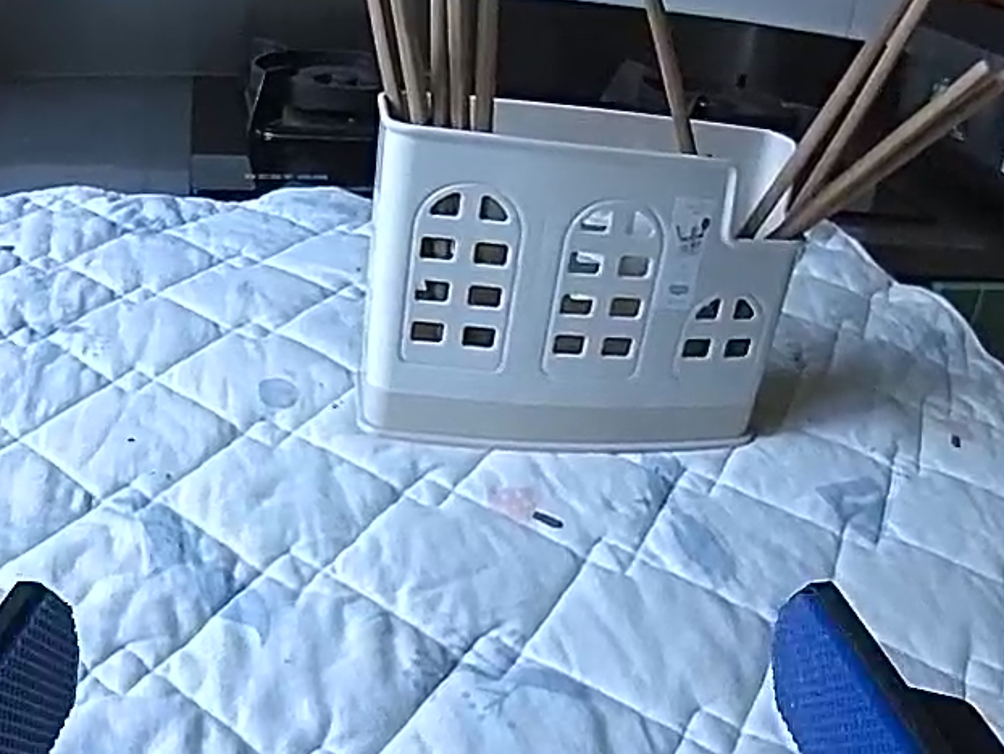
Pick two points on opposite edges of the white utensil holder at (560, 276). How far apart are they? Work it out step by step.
Real size ≈ 15.5 cm
Opposite edges: (569, 447), (595, 109)
Apparent size = √((595 − 569)² + (447 − 109)²) = 339 px
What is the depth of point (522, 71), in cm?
124.0
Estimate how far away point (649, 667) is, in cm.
32.2
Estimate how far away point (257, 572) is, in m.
0.35
